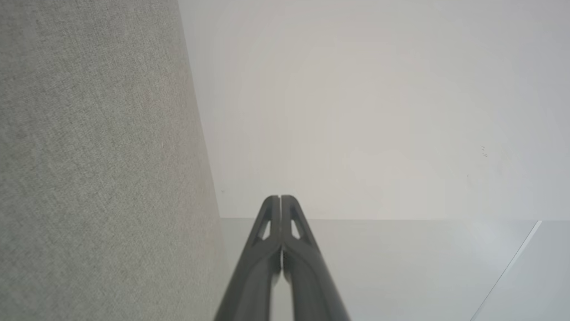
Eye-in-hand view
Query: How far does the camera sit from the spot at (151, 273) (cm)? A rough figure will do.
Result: It's 25 cm away.
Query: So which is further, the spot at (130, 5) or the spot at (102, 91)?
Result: Farther: the spot at (130, 5)
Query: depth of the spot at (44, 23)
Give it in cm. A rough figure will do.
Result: Its depth is about 13 cm.
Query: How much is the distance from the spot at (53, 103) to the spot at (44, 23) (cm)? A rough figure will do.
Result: My estimate is 4 cm.
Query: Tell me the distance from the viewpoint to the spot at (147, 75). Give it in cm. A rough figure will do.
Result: The spot at (147, 75) sits about 23 cm away.
